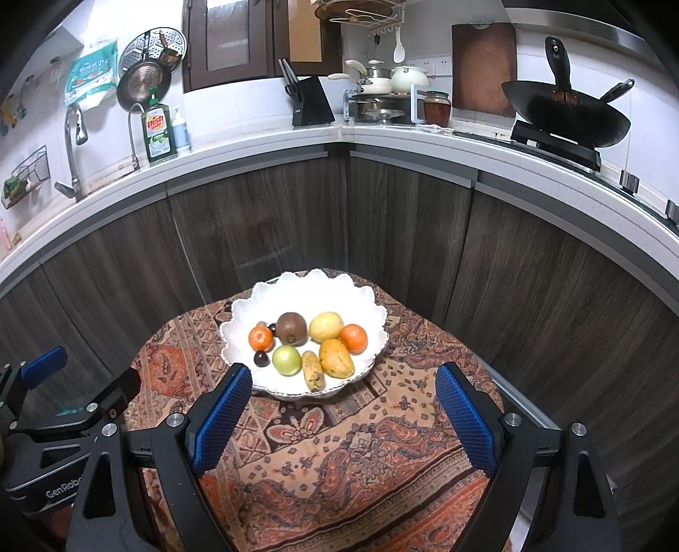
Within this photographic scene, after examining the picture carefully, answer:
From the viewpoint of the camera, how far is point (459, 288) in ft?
1.539

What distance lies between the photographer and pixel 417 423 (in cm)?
33.7

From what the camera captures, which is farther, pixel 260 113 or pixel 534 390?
pixel 260 113

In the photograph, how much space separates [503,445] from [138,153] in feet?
3.814

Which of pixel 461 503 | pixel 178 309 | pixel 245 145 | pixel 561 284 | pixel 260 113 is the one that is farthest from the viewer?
pixel 260 113

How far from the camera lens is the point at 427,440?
12.36 inches

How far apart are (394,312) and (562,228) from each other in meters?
0.355

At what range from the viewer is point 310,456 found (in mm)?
309

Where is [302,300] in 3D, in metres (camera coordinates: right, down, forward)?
(-0.083, 0.018, 0.531)

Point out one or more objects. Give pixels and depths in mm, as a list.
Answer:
- bottle (158,131): 623 mm
- banana (313,370): 375 mm

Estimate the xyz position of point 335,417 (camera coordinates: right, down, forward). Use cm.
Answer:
(-1.2, 18.5, 35.6)

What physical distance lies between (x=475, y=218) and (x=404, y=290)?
275 millimetres

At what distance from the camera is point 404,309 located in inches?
20.86

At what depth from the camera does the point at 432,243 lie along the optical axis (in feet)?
1.580

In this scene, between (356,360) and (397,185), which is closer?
(356,360)

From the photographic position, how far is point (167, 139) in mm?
665

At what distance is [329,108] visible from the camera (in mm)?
925

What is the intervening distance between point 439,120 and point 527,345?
32.20 inches
